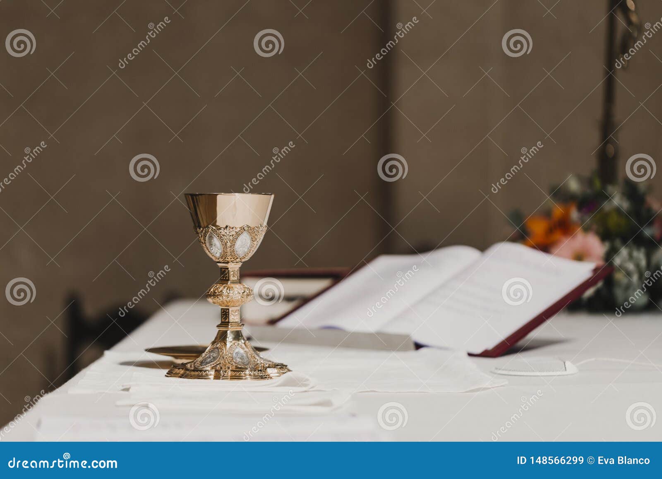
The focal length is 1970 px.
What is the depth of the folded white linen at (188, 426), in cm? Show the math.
Endpoints: (37, 426), (377, 426)
Actual size ≈ 37.2 cm
Apparent size = 377 - 37 = 340 px
Depth = focal length · actual size / apparent size = 1970 · 37.2 / 340 = 215.5 cm
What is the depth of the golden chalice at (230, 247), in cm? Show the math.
Endpoints: (227, 193), (227, 380)
Actual size ≈ 22.7 cm
Apparent size = 380 - 193 = 187 px
Depth = focal length · actual size / apparent size = 1970 · 22.7 / 187 = 239.1 cm
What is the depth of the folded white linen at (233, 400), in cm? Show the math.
Endpoints: (119, 400), (347, 403)
Actual size ≈ 26.0 cm
Apparent size = √((347 - 119)² + (403 - 400)²) = 228 px
Depth = focal length · actual size / apparent size = 1970 · 26.0 / 228 = 224.6 cm
